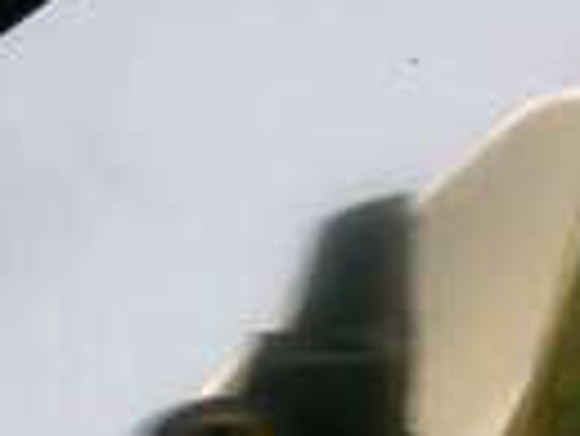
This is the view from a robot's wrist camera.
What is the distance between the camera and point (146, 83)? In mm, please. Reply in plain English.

The range from the camera to point (146, 83) is 424 millimetres.

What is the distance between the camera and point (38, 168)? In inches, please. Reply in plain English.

In this image, the depth of point (38, 168) is roughly 16.0 inches.

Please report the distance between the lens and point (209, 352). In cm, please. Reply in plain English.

The distance between the lens and point (209, 352) is 32.6 centimetres.

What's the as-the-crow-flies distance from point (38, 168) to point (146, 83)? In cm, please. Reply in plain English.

The estimated distance from point (146, 83) to point (38, 168) is 5.7 centimetres.

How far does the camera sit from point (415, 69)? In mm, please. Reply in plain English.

Seen from the camera, point (415, 69) lies at a depth of 385 millimetres.

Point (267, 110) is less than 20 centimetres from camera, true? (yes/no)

no

